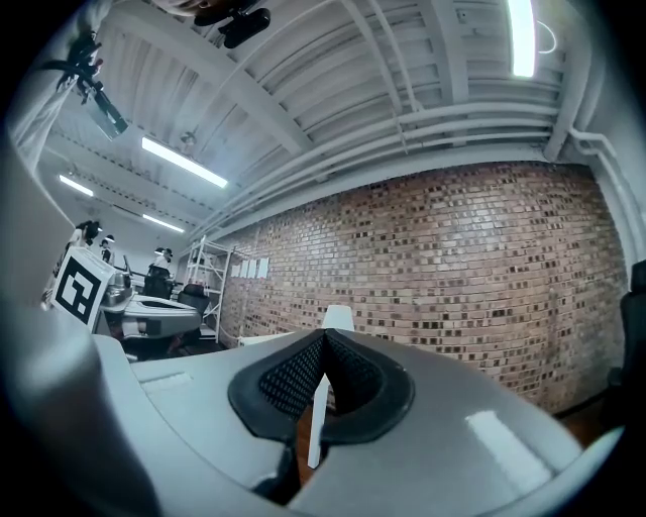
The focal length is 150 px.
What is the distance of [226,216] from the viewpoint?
2.87 meters

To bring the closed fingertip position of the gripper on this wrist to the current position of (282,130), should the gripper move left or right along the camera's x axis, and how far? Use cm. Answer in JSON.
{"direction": "left", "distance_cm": 43.7}

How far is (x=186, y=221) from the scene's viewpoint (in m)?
3.95

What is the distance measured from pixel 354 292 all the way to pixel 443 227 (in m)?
0.94

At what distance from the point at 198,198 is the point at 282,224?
8.694 ft

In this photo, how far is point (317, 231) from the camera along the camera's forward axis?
175.8 cm

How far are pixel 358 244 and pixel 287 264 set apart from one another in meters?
0.94

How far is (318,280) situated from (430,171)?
1.60 meters

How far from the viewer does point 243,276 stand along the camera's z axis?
2.37 metres

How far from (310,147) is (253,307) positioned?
2271 mm

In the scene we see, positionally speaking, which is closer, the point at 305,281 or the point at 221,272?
the point at 305,281

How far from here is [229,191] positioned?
2.70 metres

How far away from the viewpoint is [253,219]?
2.70 m

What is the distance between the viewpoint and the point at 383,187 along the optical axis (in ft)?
4.78

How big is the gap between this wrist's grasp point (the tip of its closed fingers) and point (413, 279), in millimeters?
1217

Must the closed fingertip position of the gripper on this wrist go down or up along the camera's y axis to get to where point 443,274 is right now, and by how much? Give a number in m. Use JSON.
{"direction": "down", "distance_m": 0.089}

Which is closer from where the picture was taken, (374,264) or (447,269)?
(447,269)

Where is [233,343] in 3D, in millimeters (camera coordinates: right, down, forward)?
(-1510, 1456, 2072)

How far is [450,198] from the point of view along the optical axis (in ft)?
3.49

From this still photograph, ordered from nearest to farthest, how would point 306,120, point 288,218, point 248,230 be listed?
point 306,120 → point 288,218 → point 248,230

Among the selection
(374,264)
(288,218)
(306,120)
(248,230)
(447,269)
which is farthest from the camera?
(248,230)

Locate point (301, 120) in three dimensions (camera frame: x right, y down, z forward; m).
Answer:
(-0.281, -1.577, 1.418)

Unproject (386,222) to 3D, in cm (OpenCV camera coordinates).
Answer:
(56.5, -30.7, 134.1)

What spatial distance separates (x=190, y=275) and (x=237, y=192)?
2067mm

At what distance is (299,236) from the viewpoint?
1893 millimetres

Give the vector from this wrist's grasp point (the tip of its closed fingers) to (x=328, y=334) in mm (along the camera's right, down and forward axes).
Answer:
(9, 3, -7)

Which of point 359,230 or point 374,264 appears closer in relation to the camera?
point 374,264
